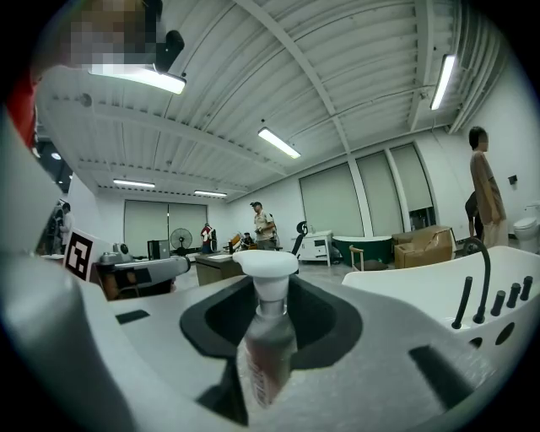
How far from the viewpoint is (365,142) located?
2.46 metres

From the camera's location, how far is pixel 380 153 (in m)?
2.46

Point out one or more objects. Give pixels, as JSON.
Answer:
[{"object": "small clear bottle", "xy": [267, 337]}]

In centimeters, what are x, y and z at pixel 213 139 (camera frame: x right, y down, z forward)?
(-111.2, -142.5, 212.3)

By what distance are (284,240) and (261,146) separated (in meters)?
2.99

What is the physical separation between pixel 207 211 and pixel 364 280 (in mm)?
6018

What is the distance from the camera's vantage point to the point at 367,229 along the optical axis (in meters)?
2.71

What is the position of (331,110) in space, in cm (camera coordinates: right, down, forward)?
(98.7, -170.0, 162.9)

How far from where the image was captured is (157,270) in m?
0.12

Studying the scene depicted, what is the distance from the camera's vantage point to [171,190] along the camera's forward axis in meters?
4.30

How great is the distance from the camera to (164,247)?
10.332 ft

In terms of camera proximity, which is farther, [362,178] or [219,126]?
[362,178]

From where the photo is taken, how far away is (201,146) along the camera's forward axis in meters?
2.37

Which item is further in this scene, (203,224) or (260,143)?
(203,224)

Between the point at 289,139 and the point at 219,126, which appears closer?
the point at 219,126

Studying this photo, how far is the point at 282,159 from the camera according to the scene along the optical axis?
3.37 meters

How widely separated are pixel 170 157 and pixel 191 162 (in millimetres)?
566

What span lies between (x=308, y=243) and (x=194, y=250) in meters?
4.90
